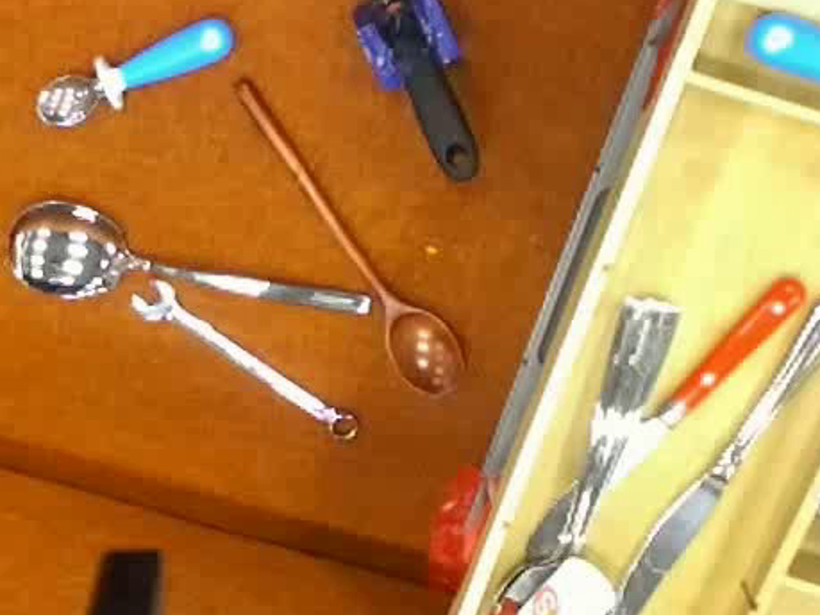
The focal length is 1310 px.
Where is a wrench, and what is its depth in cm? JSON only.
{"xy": [163, 311], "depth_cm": 86.2}
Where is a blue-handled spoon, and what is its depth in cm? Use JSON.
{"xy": [202, 43], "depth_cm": 77.7}
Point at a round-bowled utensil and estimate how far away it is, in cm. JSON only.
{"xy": [424, 347], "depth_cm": 84.2}
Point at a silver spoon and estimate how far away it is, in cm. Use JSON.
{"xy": [66, 240], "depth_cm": 84.7}
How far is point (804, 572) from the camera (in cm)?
72.7
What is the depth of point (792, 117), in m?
0.619
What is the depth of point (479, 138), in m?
0.800
